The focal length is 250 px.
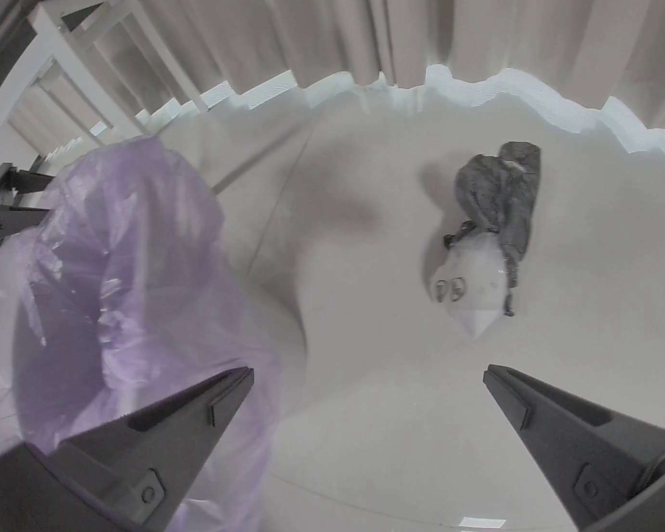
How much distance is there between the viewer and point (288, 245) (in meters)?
0.364

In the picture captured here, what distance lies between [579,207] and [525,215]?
0.595ft

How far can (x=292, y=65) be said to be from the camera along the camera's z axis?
434 millimetres

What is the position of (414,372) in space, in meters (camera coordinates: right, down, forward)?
(0.088, 0.119, 0.256)

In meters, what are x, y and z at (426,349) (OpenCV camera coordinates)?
(0.103, 0.096, 0.261)

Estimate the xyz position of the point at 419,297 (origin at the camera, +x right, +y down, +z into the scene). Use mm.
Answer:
(103, 38, 285)

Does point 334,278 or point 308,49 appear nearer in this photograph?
point 334,278

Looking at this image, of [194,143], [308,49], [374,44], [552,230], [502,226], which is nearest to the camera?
[502,226]

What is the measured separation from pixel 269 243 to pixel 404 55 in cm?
39.2

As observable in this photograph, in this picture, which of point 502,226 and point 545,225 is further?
point 545,225

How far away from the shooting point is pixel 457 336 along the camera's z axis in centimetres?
25.6

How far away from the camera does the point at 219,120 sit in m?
0.567

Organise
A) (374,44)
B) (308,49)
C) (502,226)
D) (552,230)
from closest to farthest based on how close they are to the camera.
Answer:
(502,226) → (552,230) → (374,44) → (308,49)

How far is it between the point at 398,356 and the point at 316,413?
116mm

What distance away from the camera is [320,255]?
0.344 m

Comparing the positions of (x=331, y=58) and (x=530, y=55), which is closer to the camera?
(x=530, y=55)

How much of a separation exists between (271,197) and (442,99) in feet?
1.265

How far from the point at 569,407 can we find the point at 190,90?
2.766ft

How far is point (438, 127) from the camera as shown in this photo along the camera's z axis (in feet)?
1.236

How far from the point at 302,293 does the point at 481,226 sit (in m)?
0.230

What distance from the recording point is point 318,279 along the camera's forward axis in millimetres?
331

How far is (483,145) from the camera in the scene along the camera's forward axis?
1.113 ft

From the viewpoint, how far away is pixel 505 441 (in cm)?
19.8
